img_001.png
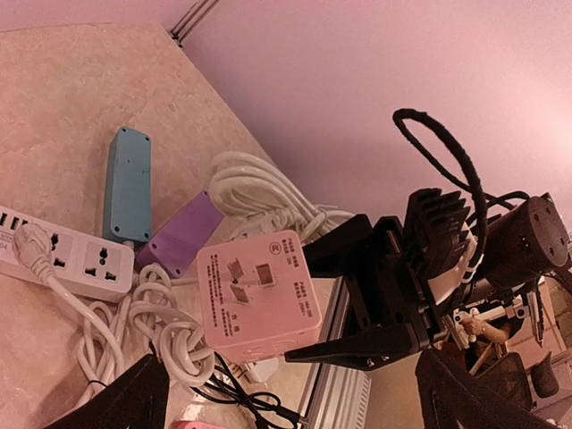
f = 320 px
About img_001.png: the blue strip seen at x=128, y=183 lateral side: left
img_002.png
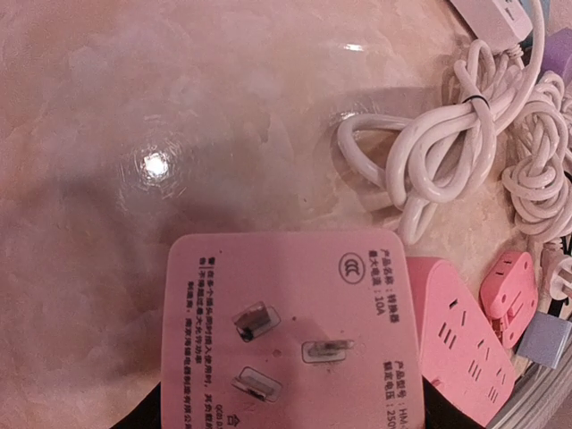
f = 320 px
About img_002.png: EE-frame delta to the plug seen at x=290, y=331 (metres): left by 0.000, then up by 0.035, then back by 0.014
